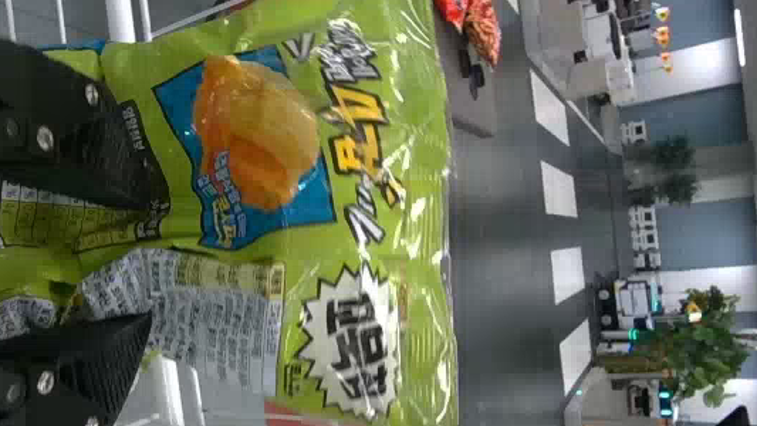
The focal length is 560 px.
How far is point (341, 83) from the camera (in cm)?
17.4
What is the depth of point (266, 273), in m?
0.165
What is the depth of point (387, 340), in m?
0.179
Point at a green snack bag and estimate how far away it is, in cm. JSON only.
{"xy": [290, 117], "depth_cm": 15.9}
